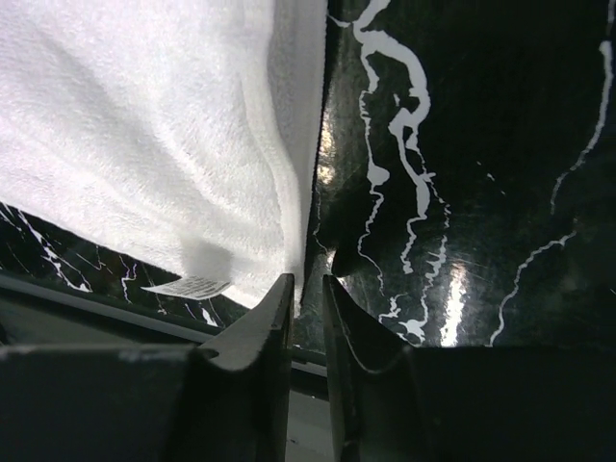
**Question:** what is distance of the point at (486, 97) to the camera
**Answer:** 9.6 cm

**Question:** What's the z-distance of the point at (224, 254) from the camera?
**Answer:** 16.5 cm

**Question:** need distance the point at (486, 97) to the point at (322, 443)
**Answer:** 22.6 cm

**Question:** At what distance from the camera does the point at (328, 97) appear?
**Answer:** 11.2 cm

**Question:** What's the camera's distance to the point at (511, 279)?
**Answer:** 12.5 cm

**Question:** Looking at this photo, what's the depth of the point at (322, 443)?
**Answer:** 24.1 cm

